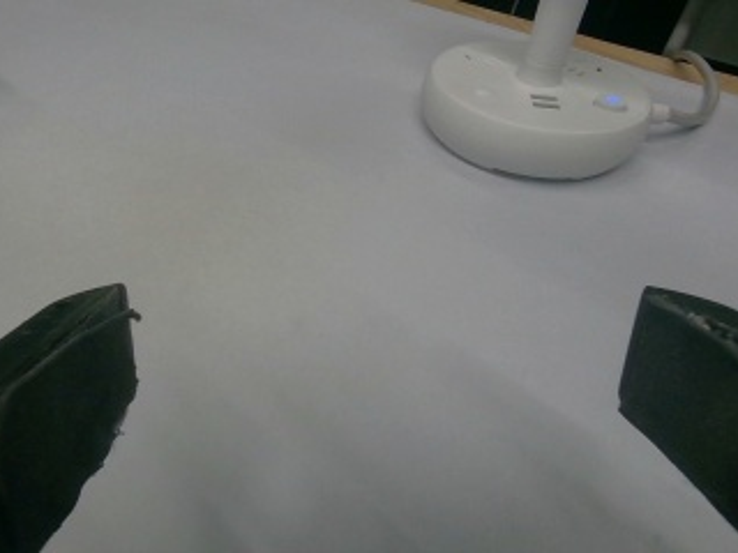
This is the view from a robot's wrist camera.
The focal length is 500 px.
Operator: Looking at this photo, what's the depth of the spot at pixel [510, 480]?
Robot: 14.8 centimeters.
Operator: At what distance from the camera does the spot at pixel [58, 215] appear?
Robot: 20.8 centimeters.
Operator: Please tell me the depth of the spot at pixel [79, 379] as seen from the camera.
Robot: 6.7 centimeters.
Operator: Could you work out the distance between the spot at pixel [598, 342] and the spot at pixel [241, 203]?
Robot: 15.7 centimeters.
